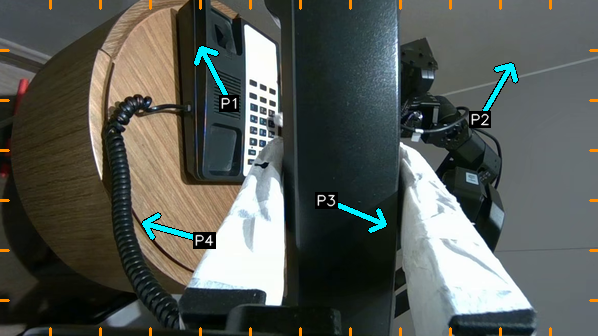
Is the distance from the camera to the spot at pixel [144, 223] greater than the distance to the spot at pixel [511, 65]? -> no
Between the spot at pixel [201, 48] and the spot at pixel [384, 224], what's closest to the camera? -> the spot at pixel [384, 224]
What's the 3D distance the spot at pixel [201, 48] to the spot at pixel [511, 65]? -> about 0.895 m
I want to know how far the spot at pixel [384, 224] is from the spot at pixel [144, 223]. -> about 0.283 m
